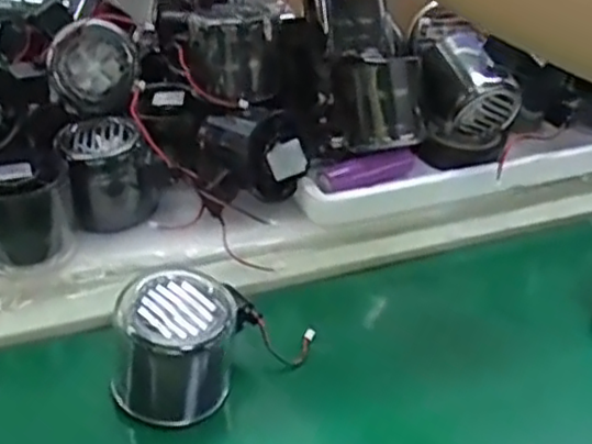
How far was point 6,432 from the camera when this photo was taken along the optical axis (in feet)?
1.820

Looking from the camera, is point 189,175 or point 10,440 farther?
point 10,440

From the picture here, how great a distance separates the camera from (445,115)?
50.7cm

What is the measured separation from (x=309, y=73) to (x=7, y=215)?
22.8 centimetres

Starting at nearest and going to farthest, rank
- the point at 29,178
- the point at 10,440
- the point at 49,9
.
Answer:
the point at 29,178 → the point at 49,9 → the point at 10,440

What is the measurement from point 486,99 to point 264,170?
0.504ft

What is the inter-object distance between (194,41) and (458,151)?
188mm

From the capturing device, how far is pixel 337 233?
0.469 metres

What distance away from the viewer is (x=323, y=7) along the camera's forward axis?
1.648ft

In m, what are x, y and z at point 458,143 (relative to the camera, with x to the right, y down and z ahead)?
(0.108, -0.052, 0.500)

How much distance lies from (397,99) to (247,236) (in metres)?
0.132

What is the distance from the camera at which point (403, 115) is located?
490 mm

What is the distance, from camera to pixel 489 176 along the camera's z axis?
0.491m

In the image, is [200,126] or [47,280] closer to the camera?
[47,280]

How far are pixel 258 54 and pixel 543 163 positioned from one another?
0.676ft

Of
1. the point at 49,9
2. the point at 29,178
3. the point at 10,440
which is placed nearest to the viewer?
the point at 29,178

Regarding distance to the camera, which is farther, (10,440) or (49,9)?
(10,440)

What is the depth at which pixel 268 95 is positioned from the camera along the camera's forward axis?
0.493 metres

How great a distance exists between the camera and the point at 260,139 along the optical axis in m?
0.470

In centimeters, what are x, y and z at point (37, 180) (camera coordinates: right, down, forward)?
(-14.3, -2.3, 40.8)

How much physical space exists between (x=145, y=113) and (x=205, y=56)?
0.055 meters

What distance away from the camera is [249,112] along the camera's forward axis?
471 millimetres

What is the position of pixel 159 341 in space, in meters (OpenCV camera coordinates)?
(-0.061, 0.054, 0.335)
